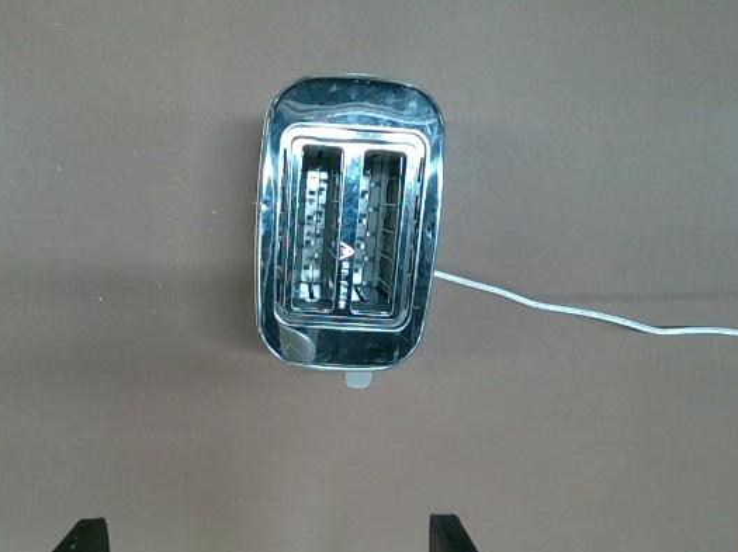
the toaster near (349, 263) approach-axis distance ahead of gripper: 0.320 m
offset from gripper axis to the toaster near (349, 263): right 0.052 m, up 0.079 m
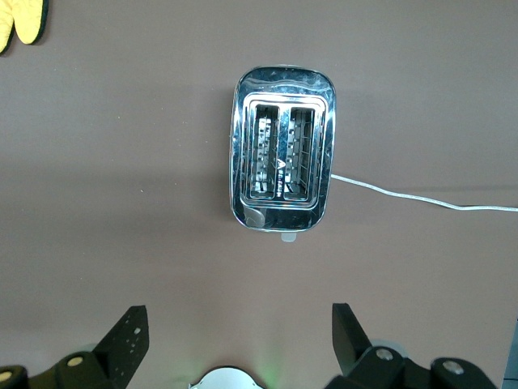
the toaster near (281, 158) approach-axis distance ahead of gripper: 0.327 m
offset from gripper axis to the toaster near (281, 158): right 0.045 m, up 0.079 m
